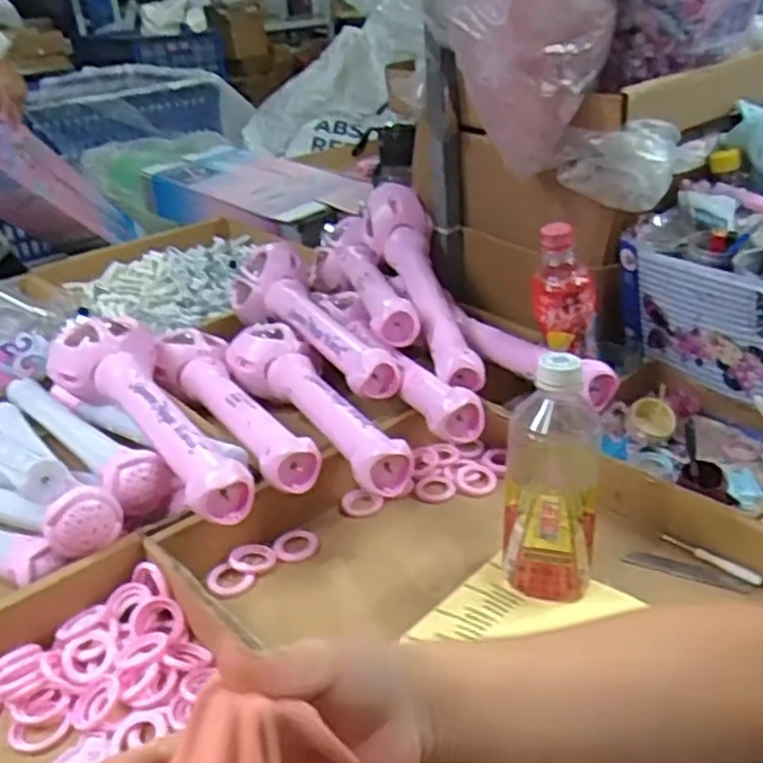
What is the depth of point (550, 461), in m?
0.543
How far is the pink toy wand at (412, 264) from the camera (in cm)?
86.2
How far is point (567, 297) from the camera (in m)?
0.737
